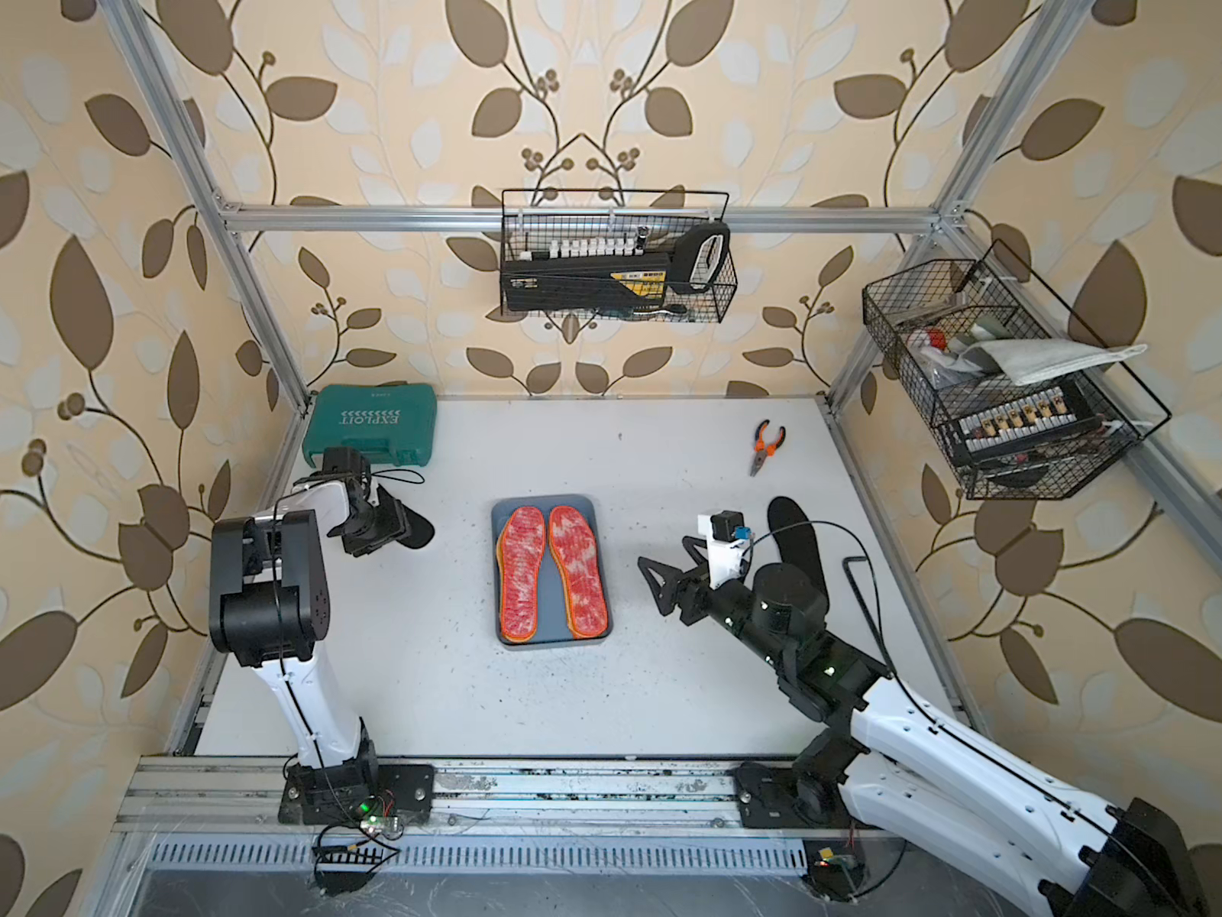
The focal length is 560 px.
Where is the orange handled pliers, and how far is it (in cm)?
(762, 448), 113.1 cm
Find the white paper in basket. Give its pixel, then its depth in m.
(1022, 360), 0.653 m
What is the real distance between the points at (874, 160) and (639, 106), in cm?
38.4
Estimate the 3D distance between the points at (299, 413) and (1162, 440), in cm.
138.2
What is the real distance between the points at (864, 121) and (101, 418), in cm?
113.7
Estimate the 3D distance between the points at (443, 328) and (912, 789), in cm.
99.0
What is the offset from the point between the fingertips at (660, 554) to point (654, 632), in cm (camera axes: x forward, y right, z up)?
11.8, 1.8, -14.5
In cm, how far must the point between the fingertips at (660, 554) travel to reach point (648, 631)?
19.2
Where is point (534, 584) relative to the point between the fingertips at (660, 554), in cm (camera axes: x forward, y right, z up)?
15.1, -17.4, -7.7
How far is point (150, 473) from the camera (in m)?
0.81
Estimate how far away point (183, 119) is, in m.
0.83
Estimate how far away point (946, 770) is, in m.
0.49
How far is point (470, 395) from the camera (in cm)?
126.3
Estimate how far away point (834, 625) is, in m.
0.61
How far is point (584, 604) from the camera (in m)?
0.90
